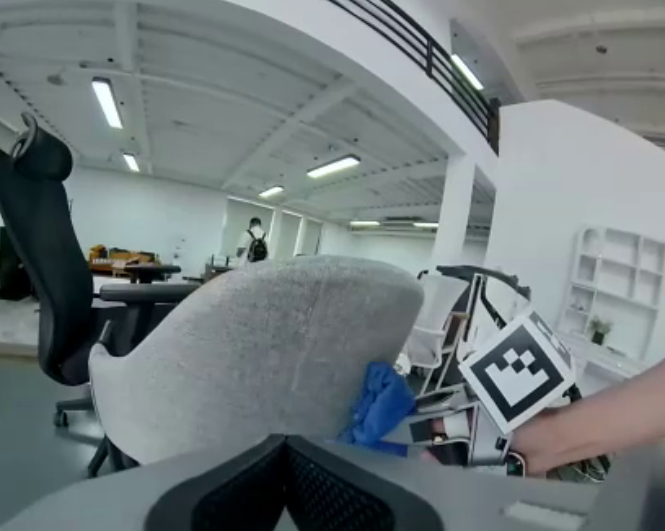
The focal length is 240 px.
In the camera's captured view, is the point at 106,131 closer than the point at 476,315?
No

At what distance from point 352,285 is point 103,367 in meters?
0.273

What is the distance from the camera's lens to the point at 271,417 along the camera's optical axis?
171 mm

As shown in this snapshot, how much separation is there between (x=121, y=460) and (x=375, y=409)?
0.395 meters

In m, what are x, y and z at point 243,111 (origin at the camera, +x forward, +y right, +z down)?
(2.899, -1.033, -2.027)

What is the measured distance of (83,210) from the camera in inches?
139.54

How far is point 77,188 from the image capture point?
3.427 m

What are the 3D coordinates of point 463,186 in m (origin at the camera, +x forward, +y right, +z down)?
(2.754, 1.475, -0.912)

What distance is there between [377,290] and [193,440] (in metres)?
0.204

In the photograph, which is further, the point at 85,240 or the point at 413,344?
the point at 85,240

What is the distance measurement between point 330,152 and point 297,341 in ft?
13.614

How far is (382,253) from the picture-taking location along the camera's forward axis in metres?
5.802

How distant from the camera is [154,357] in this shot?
0.146m

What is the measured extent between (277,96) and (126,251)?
13.984ft

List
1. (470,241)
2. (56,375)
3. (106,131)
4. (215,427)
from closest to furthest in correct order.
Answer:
(215,427) → (56,375) → (106,131) → (470,241)

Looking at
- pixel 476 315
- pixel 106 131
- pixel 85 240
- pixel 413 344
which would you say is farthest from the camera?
pixel 85 240

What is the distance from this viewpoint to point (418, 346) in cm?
138.9

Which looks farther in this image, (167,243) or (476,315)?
(167,243)

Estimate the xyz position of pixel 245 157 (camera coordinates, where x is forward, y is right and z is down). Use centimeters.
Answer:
(442.5, -154.9, -210.0)

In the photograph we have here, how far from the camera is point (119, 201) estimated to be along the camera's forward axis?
398.6 centimetres

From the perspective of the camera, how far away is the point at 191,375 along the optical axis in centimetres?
14.9

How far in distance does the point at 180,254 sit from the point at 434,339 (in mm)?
5187

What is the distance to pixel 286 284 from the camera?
151 mm
